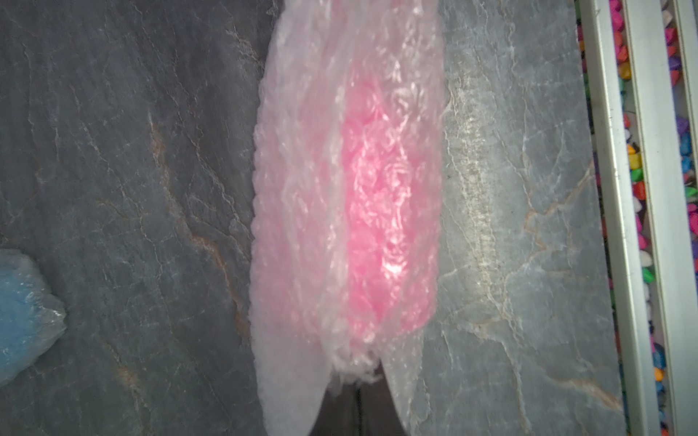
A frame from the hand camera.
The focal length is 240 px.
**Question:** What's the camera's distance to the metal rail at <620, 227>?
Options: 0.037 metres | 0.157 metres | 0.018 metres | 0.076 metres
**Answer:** 0.157 metres

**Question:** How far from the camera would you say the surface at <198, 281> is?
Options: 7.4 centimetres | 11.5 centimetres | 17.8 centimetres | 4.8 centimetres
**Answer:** 17.8 centimetres

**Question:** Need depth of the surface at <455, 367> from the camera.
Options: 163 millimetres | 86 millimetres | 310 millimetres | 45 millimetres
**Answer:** 163 millimetres

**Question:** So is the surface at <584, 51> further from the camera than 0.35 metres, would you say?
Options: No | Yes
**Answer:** No

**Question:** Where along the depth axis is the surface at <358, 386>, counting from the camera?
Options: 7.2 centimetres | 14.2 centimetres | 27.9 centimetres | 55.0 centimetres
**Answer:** 7.2 centimetres

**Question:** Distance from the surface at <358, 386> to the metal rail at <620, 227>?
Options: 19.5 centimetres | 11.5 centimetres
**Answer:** 19.5 centimetres

